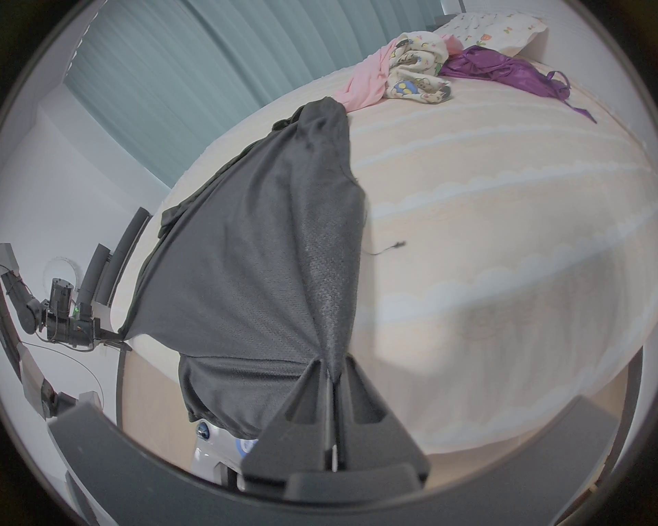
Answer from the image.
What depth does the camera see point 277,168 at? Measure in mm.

214mm

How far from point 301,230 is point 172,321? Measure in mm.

203mm

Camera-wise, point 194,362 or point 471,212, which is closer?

point 471,212

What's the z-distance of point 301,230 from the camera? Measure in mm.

133mm

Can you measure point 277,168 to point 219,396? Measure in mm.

256mm

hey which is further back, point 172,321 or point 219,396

point 172,321

